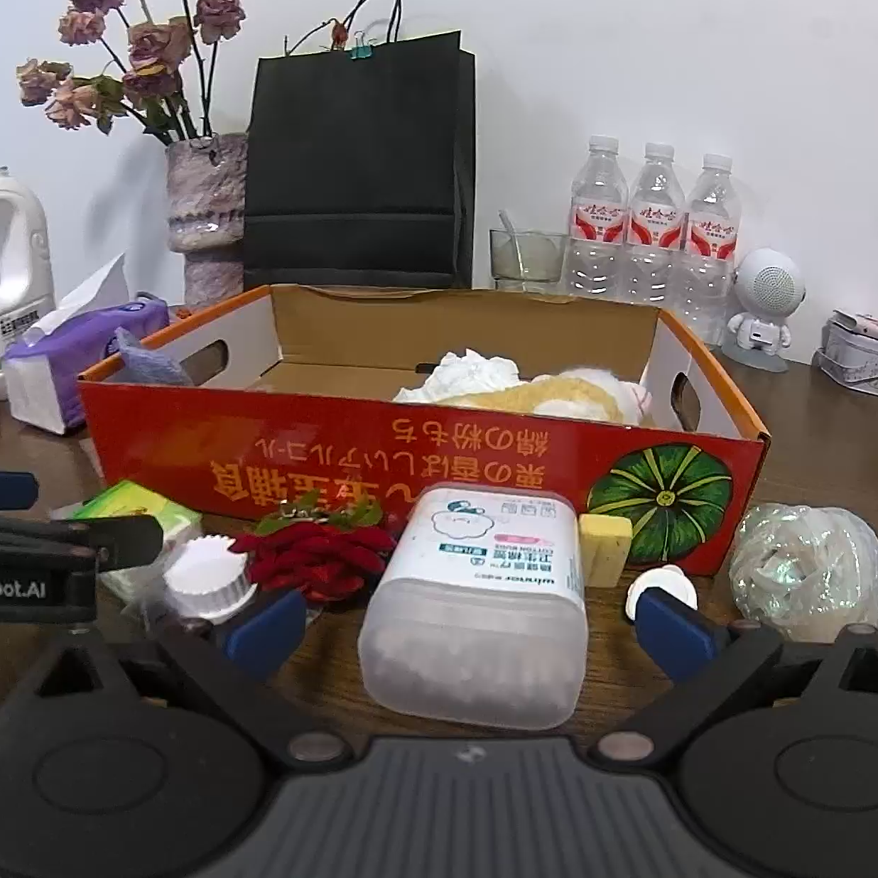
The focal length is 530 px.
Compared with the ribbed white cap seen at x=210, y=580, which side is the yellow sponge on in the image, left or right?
right
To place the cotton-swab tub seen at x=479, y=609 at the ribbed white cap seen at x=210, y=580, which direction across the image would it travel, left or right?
left
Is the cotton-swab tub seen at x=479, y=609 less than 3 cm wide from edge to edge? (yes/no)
no
